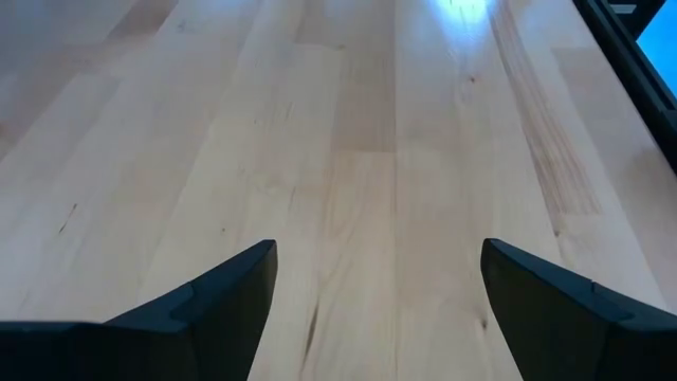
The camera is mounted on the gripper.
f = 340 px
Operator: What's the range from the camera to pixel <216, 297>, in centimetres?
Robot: About 6.9 cm.
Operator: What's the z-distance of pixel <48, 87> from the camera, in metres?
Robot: Looks like 0.292 m.
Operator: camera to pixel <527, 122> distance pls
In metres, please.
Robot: Maybe 0.259 m.
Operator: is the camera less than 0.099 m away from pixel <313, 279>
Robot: no
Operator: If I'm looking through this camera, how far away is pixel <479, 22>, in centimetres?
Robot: Looks like 33.9 cm.
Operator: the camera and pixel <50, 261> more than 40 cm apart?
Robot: no
